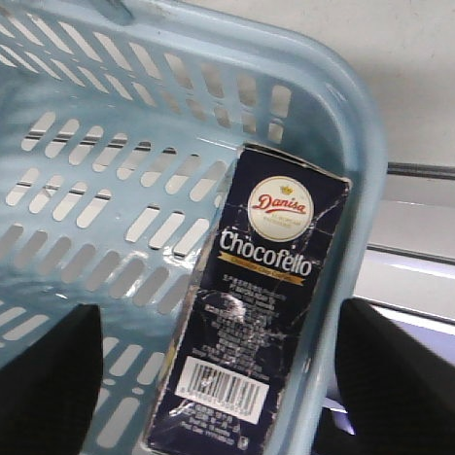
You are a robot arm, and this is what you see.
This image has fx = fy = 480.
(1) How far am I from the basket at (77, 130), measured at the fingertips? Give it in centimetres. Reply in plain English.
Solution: Distance is 25.8 centimetres.
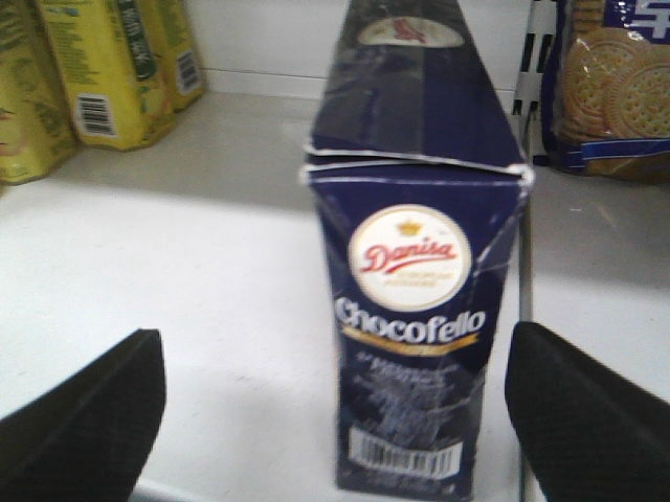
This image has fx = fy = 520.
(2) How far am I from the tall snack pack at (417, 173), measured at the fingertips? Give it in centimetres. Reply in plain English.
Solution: Distance is 5.0 centimetres.
